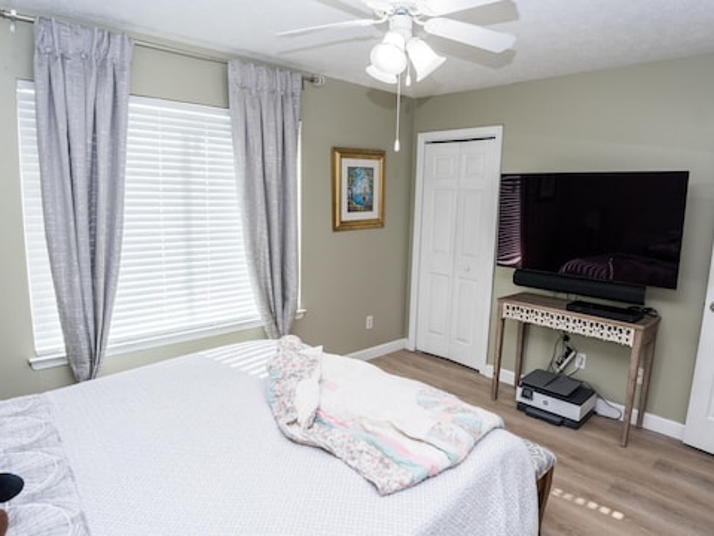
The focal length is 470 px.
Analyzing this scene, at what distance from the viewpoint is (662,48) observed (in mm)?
2710

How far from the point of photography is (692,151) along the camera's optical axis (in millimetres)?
2894

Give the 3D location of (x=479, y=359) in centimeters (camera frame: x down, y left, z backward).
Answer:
(81, -109, -414)

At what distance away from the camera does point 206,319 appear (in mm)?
3287

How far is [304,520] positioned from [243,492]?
0.23 meters

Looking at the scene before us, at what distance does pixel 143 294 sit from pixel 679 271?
3369mm

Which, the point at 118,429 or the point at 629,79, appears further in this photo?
the point at 629,79

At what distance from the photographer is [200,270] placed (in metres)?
3.20

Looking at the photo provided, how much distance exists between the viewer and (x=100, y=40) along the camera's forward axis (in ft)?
8.28

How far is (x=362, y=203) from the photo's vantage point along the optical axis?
13.3 ft

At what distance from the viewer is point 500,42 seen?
1.75 meters

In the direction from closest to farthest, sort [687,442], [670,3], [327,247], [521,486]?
[521,486], [670,3], [687,442], [327,247]

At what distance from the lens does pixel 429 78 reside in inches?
139

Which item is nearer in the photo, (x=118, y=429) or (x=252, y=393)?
(x=118, y=429)

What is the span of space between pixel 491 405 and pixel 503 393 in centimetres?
27

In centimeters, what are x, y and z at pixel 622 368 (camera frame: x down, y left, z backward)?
(71, -187, -328)

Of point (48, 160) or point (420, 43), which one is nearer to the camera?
point (420, 43)

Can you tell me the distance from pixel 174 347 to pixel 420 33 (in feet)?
7.99

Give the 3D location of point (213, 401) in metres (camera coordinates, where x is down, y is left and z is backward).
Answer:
(0.57, 0.62, -2.04)

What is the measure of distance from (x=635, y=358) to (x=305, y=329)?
7.64ft

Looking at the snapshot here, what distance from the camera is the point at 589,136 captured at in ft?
10.9

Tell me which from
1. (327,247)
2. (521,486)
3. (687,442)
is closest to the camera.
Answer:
(521,486)

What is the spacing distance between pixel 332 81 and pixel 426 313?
225cm
